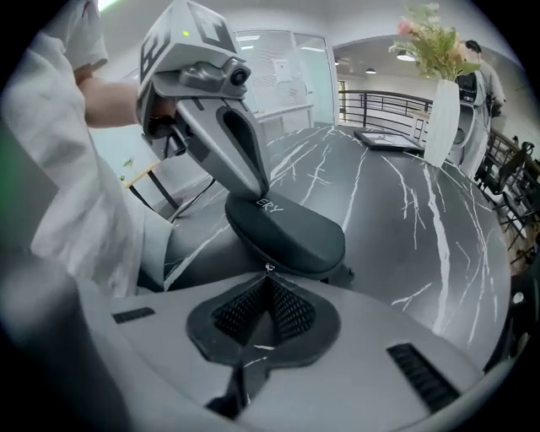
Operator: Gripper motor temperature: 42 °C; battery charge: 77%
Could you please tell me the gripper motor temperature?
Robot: 42 °C
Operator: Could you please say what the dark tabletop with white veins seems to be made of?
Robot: It seems to be made of marble or a marble-look material.
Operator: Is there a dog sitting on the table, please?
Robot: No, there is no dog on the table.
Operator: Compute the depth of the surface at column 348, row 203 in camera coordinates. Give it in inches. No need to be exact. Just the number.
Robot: 7
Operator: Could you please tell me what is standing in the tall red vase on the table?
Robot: Flowers, but the vase is white.
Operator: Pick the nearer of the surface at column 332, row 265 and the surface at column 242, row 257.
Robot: surface at column 332, row 265
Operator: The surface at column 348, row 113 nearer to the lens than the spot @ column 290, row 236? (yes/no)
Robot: no
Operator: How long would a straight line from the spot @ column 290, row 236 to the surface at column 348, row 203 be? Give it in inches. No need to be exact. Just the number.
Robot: 5
